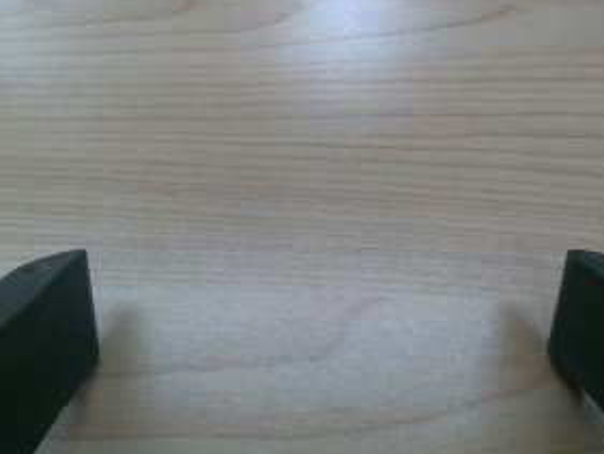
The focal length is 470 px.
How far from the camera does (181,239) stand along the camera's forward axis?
0.108m

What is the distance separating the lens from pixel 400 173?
4.67 inches

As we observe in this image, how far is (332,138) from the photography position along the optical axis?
0.123 metres

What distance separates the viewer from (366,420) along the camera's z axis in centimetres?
9.1

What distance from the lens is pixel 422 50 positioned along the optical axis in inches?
5.46

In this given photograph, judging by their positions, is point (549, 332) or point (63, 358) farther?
point (549, 332)

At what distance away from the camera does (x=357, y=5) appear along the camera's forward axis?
147 mm

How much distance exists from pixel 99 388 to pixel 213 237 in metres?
0.040

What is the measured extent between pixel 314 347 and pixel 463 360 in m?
0.031

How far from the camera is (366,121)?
0.126m

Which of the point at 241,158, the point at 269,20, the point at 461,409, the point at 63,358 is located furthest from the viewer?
the point at 269,20

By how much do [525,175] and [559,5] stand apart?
0.224 ft

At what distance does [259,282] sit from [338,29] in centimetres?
8.4

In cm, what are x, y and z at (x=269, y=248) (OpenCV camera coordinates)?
(-0.8, 0.5, 10.8)

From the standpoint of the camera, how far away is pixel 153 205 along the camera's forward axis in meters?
0.112

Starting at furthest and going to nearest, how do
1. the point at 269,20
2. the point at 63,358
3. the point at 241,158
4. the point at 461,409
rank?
the point at 269,20, the point at 241,158, the point at 461,409, the point at 63,358

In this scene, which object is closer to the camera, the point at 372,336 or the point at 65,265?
the point at 65,265

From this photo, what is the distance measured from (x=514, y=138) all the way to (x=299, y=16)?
0.073 metres

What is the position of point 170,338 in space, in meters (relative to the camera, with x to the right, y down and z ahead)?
(-0.028, 0.024, 0.098)

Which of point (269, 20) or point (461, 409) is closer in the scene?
point (461, 409)

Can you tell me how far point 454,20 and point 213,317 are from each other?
0.115 meters

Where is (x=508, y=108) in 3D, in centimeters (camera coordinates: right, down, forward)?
(5.6, -3.2, 12.9)

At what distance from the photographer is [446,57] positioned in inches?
5.42
